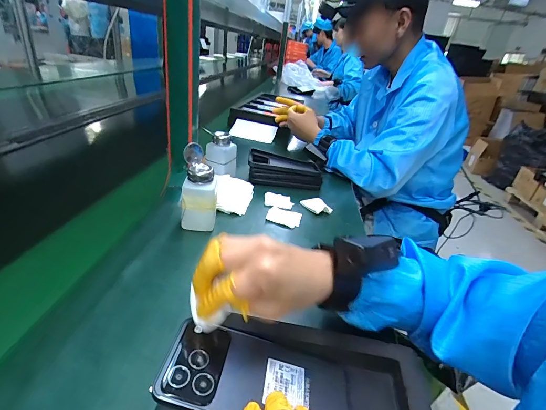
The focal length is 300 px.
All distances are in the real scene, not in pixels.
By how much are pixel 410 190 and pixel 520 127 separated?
6.892 feet

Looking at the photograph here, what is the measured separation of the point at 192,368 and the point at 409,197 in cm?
77.7

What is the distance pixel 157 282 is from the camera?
0.382 m

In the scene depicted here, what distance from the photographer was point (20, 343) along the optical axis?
0.285 metres

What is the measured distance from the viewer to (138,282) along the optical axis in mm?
372

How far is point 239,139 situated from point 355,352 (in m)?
0.746

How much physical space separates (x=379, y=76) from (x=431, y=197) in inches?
14.79

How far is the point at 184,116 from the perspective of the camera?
20.60 inches

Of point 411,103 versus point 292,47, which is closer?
point 411,103

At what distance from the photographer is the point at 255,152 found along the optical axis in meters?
0.697

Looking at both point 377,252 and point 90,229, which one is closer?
point 377,252

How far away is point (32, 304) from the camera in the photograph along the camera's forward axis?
1.059ft

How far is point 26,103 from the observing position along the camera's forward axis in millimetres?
1442

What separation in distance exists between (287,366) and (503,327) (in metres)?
0.192

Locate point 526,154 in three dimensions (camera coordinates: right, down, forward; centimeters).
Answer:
(188.1, -37.6, 222.5)

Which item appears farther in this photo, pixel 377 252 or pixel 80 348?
pixel 80 348

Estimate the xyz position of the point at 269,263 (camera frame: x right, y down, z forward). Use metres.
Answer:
(-0.003, 0.050, 0.254)

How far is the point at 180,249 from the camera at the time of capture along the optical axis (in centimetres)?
44.7

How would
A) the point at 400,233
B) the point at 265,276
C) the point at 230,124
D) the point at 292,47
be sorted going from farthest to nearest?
the point at 292,47
the point at 230,124
the point at 400,233
the point at 265,276

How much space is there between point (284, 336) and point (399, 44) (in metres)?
0.759

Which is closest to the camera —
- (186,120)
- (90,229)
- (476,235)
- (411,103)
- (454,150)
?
(90,229)

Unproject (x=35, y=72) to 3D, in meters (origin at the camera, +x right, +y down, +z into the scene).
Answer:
(-1.155, -0.644, 1.456)

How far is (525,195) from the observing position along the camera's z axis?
78.02 inches
